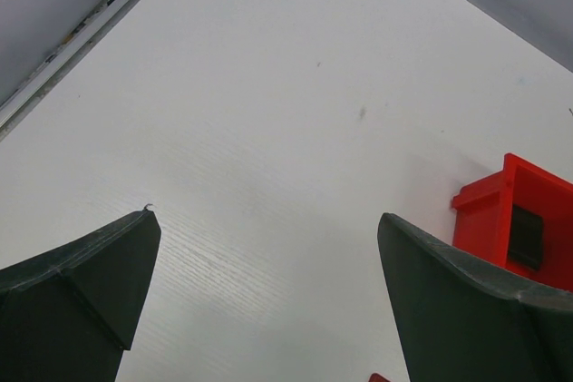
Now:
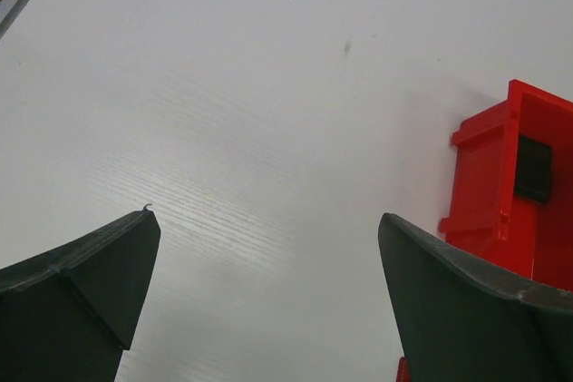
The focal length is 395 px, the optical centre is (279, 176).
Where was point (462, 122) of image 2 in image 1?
[462, 188]
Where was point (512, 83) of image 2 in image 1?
[508, 155]
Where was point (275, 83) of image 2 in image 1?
[297, 137]
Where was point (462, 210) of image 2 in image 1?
hidden
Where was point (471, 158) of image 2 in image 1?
[469, 220]
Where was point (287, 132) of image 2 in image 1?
[305, 181]
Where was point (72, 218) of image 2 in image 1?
hidden
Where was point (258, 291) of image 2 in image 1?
[267, 325]
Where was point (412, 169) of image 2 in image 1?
hidden
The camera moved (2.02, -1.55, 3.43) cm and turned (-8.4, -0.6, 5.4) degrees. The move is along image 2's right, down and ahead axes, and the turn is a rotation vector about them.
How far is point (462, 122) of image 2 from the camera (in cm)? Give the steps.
Same point in image 1: (462, 188)
Lens distortion: small
Corrected for the turn = (462, 188) rotated by (8.4, 0.6, -5.4) degrees = (466, 112)
Parallax in y = 112 - 122 = -10 px
Pixels from centre = 112 - 176 = -64 px
Depth = (focal length × move down - pixels from centre × move ahead) / parallax = (395 × (-1.55) - (-64) × 3.43) / (-10) = (-612.25 - (-219.52)) / (-10) = -392.73 / (-10) = 39.3 cm
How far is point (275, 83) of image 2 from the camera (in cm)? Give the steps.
Same point in image 1: (297, 137)
Lens distortion: small
Corrected for the turn = (297, 137) rotated by (8.4, 0.6, -5.4) degrees = (295, 76)
Parallax in x = 295 - 275 = 20 px
Pixels from centre = 295 - 279 = 16 px
Depth = (focal length × move right - pixels from centre × move ahead) / parallax = (395 × 2.02 - 16 × 3.43) / 20 = (797.9 - 54.88) / 20 = 743.02 / 20 = 37.2 cm
